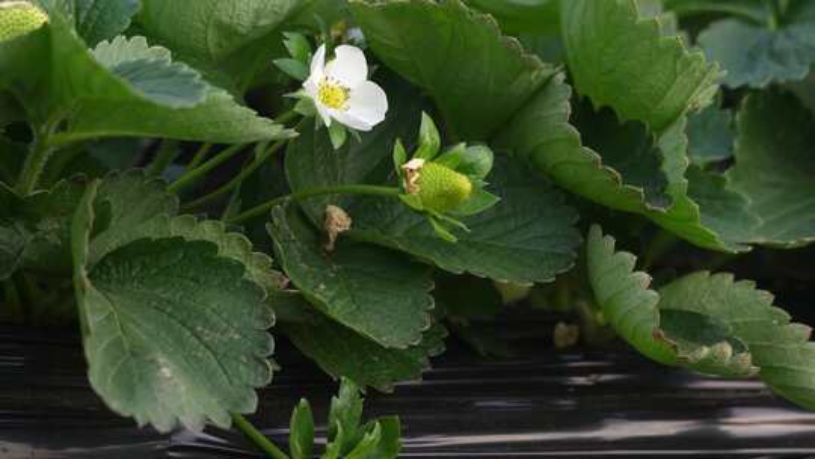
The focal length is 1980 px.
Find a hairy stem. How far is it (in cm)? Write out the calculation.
Pixel: (314, 195)
Opposite edges: (227, 221), (399, 189)
Size in pixels = sqrt((399 - 227)**2 + (221 - 189)**2) = 175 px
True size ~ 5.0 cm
Distance = focal length * true size / size in pixels = 1980 * 5.0 / 175 = 56.6 cm
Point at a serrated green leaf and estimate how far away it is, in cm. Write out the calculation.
Pixel: (411, 233)
Opposite edges: (290, 151), (574, 254)
Size in pixels = sqrt((574 - 290)**2 + (254 - 151)**2) = 302 px
True size ~ 9.2 cm
Distance = focal length * true size / size in pixels = 1980 * 9.2 / 302 = 60.3 cm
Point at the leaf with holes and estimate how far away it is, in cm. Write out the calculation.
Pixel: (355, 281)
Opposite edges: (269, 228), (429, 326)
Size in pixels = sqrt((429 - 269)**2 + (326 - 228)**2) = 188 px
True size ~ 5.5 cm
Distance = focal length * true size / size in pixels = 1980 * 5.5 / 188 = 57.9 cm
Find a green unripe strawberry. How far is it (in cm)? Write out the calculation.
Pixel: (442, 187)
Opposite edges: (418, 180), (468, 197)
Size in pixels = sqrt((468 - 418)**2 + (197 - 180)**2) = 53 px
True size ~ 1.5 cm
Distance = focal length * true size / size in pixels = 1980 * 1.5 / 53 = 56.0 cm
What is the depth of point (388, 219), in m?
0.60
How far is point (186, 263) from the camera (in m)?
0.55
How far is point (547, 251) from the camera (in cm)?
60.3
